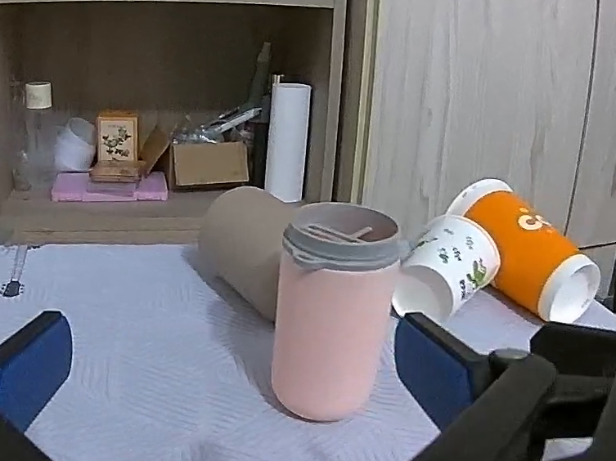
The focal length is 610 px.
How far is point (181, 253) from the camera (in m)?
0.538
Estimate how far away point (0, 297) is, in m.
0.440
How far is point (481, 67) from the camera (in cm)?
78.9
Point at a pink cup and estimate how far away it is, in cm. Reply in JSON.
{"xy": [339, 266], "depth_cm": 28.9}
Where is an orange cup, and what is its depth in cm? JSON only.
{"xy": [544, 273], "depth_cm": 42.6}
